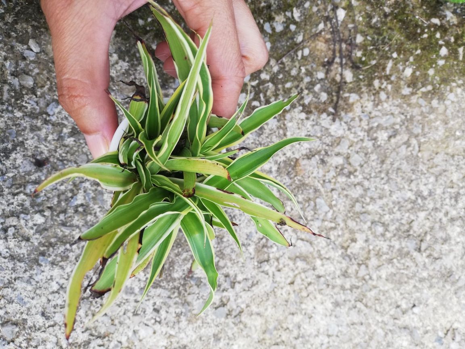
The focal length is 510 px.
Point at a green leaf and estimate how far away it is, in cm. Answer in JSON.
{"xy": [245, 206], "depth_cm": 21.0}
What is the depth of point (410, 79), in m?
0.319
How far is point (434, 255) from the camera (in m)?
0.321
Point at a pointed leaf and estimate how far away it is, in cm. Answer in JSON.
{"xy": [78, 277], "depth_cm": 19.1}
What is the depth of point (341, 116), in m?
0.316
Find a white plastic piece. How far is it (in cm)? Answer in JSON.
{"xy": [118, 135], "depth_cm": 22.2}
